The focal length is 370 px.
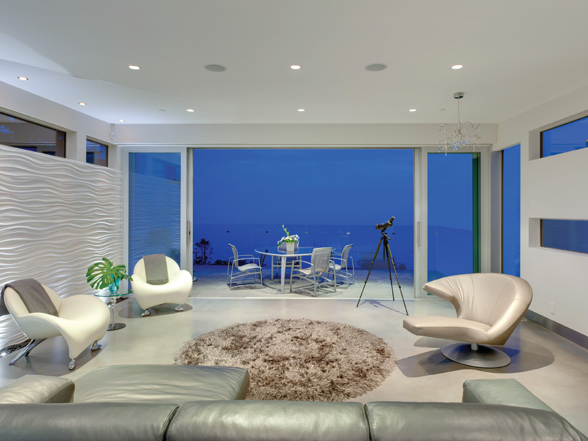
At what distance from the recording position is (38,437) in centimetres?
103

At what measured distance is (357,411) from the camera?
1.09 m

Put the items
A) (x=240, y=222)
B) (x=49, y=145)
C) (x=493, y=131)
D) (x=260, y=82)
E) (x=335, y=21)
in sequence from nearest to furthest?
(x=335, y=21) < (x=260, y=82) < (x=49, y=145) < (x=493, y=131) < (x=240, y=222)

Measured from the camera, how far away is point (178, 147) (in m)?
5.97

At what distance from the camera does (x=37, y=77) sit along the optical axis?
11.9ft

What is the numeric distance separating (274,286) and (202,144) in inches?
112

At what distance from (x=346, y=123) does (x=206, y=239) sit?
17.1 feet

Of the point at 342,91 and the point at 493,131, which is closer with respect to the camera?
the point at 342,91

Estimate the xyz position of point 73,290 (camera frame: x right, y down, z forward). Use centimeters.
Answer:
(-288, 92, 482)

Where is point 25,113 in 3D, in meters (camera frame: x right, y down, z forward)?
(-2.93, -1.16, 4.03)

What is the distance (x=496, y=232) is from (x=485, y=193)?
2.08 feet

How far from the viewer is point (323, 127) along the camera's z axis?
5.71 metres

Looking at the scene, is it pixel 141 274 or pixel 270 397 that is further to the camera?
pixel 141 274

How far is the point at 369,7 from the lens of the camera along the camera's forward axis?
2.29 meters

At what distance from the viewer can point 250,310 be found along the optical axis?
513 cm

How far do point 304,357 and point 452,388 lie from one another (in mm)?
1233

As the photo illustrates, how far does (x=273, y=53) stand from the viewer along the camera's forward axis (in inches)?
119

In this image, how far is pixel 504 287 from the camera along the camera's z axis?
350 cm

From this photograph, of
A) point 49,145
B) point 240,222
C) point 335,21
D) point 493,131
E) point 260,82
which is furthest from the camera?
point 240,222

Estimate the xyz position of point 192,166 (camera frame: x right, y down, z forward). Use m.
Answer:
(-1.68, -0.89, 6.11)

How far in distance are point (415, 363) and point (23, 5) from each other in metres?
3.96

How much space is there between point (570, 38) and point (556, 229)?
246 cm

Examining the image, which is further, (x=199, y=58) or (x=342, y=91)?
(x=342, y=91)
